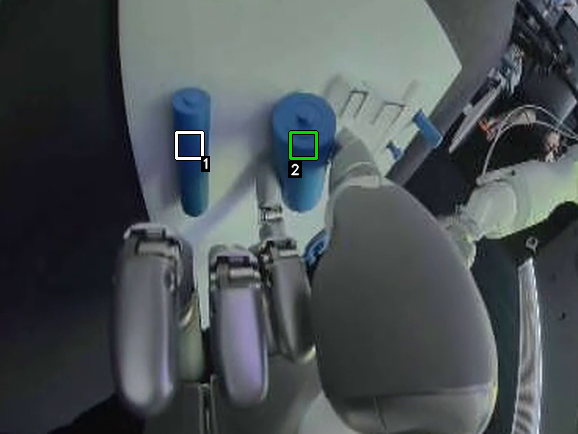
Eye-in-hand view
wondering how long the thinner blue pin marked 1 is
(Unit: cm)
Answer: Roughly 4.9 centimetres
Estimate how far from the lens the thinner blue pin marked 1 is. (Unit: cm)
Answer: Roughly 6.7 centimetres
